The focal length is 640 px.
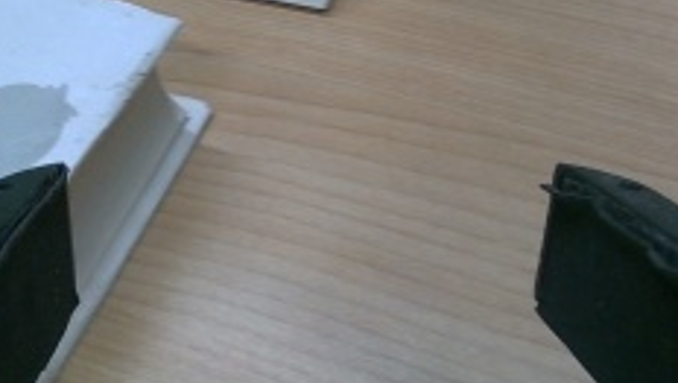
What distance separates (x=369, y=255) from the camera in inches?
6.35

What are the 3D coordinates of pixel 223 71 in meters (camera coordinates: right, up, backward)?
(-0.036, 0.037, -0.195)

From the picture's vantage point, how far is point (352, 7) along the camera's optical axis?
0.208 meters

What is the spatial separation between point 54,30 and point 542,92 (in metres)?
0.133

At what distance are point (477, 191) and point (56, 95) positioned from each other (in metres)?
0.107

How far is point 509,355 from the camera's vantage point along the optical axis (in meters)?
0.148

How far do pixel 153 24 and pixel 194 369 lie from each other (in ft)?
0.269

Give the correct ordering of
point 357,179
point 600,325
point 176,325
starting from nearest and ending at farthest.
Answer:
point 600,325
point 176,325
point 357,179

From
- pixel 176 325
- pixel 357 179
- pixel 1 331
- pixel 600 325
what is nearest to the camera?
pixel 1 331

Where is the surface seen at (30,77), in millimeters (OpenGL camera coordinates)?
(-71, 26, -138)

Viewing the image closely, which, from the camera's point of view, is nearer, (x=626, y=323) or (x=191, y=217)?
(x=626, y=323)

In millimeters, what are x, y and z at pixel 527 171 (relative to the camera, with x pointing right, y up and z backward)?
(48, 6, -173)

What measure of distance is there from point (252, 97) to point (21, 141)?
76 millimetres

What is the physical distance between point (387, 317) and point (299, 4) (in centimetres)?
10.7

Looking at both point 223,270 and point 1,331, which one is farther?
point 223,270

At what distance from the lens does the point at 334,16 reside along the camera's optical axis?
8.11 inches

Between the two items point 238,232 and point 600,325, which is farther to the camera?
point 238,232

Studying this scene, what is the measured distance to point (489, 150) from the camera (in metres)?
0.177

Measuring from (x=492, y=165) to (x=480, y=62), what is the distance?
0.036 metres

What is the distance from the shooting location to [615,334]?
84mm

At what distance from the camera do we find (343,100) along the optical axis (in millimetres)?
187

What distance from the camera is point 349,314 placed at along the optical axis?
0.504ft

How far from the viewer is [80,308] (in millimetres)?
153
